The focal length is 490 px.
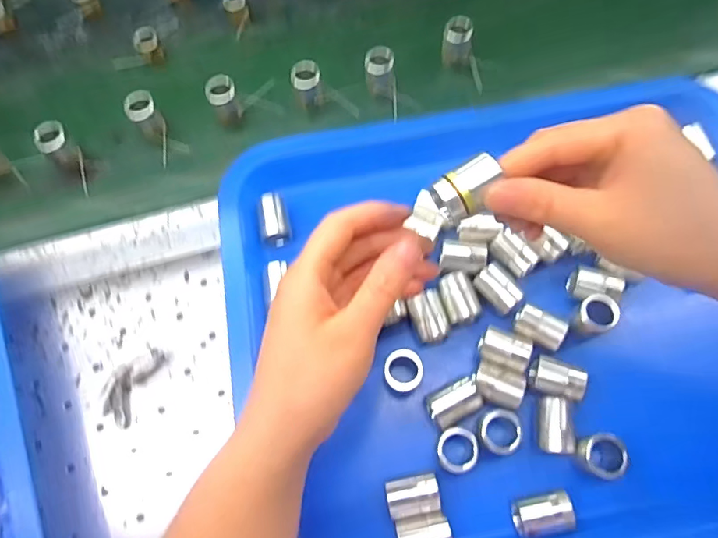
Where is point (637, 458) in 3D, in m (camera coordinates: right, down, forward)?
(0.193, 0.132, 0.338)

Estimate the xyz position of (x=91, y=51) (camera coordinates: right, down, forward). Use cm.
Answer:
(-24.4, -19.8, 44.9)

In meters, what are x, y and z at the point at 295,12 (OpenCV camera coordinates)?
(-0.059, -0.242, 0.457)

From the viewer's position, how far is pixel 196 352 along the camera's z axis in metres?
0.34

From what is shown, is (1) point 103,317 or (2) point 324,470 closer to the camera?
(2) point 324,470

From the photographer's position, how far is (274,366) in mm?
220

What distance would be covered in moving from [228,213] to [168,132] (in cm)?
11.8

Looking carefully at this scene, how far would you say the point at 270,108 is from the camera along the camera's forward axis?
413mm

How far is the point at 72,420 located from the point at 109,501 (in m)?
0.06

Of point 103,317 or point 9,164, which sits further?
point 9,164

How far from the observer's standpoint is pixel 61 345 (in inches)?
13.41

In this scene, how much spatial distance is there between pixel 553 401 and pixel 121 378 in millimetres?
277

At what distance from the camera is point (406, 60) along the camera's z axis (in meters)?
0.43

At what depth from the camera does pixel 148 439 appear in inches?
12.57

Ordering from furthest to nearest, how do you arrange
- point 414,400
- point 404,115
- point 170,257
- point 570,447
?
point 404,115 → point 170,257 → point 414,400 → point 570,447

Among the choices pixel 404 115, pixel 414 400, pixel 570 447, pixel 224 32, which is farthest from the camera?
pixel 224 32

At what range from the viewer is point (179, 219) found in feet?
1.22

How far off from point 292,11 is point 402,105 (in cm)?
15.5

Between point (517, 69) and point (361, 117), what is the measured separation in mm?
145

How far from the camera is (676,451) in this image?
328 millimetres

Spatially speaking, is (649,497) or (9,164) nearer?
(649,497)

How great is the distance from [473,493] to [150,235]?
286 millimetres

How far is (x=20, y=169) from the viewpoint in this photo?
0.39 meters
